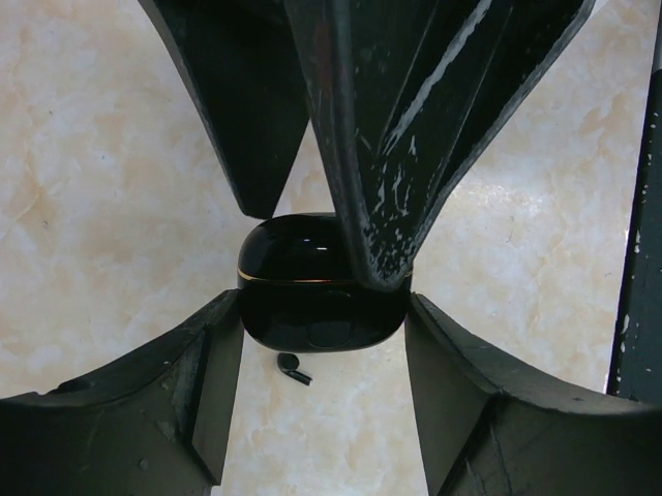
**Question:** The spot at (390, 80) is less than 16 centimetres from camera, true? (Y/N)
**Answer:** Y

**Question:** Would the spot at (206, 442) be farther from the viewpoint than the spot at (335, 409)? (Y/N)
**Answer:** N

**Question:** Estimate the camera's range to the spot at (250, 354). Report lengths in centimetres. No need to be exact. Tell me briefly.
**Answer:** The spot at (250, 354) lies at roughly 33 centimetres from the camera.

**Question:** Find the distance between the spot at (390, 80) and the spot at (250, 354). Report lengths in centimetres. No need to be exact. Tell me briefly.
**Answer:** As the crow flies, the spot at (390, 80) to the spot at (250, 354) is 27 centimetres.

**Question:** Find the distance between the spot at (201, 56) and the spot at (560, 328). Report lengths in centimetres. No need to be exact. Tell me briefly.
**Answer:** Straight-line distance, the spot at (201, 56) to the spot at (560, 328): 32 centimetres.

